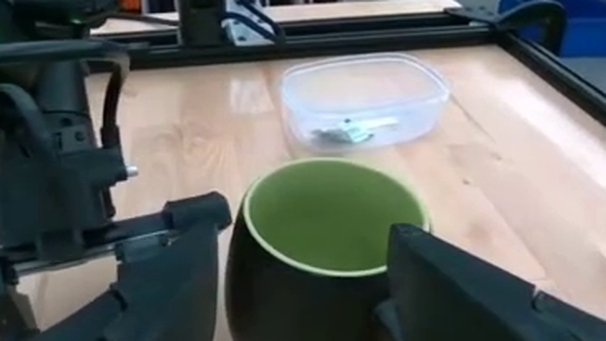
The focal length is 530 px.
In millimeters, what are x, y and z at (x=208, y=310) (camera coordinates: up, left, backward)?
(-24, 17, -91)

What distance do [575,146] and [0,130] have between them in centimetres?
46.4

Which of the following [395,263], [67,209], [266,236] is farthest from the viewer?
[266,236]

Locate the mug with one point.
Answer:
(330, 272)

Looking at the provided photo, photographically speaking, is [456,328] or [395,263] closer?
[456,328]

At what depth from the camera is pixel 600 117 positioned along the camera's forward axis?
0.53 meters

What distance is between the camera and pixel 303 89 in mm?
560

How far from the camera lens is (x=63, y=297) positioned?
32.4 cm

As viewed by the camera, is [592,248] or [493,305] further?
[592,248]

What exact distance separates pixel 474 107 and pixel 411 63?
0.343ft

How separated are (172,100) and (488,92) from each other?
333 millimetres

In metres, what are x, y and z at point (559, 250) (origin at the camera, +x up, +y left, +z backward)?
(-0.055, -0.176, -0.387)

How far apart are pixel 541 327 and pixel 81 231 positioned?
8.50 inches

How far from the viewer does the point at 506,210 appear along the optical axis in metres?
0.42

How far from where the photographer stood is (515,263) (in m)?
0.37

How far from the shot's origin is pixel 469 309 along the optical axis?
0.08m

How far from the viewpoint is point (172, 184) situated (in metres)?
0.42

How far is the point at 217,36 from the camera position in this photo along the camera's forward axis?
603 mm
